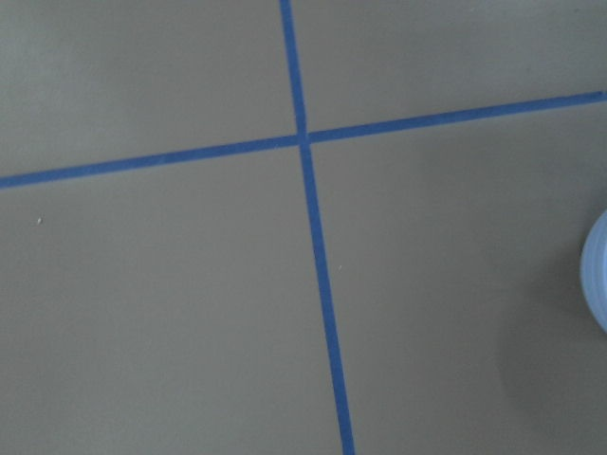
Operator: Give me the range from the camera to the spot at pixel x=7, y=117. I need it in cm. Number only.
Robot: 38.8
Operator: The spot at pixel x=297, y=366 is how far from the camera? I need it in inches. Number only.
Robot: 14.6
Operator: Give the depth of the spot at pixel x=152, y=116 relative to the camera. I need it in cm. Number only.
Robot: 38.8
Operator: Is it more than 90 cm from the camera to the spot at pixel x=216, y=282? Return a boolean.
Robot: false
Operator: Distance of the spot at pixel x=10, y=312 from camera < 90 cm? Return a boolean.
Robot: true
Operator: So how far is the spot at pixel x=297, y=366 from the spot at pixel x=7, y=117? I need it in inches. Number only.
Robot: 13.2
